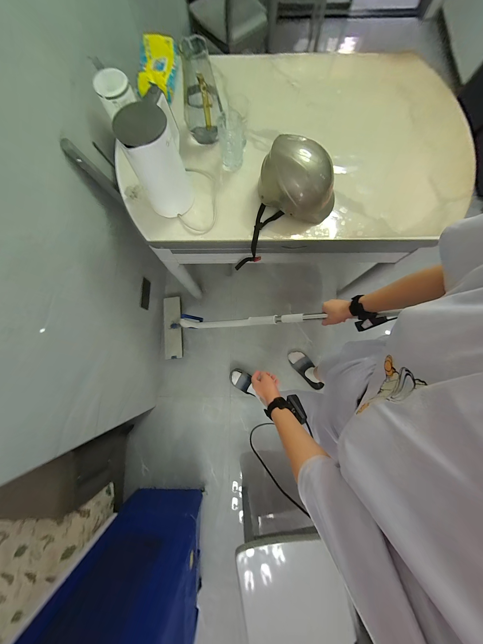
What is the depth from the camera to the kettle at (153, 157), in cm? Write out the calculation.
Edges: (128, 103), (184, 214)
True span across the view ≈ 36.1 cm
Apparent span = √((184 - 128)² + (214 - 103)²) = 124 px
Focal length ≈ 210 px
Distance from the camera = focal length × true span / apparent span = 210 × 36.1 / 124 = 61.1 cm
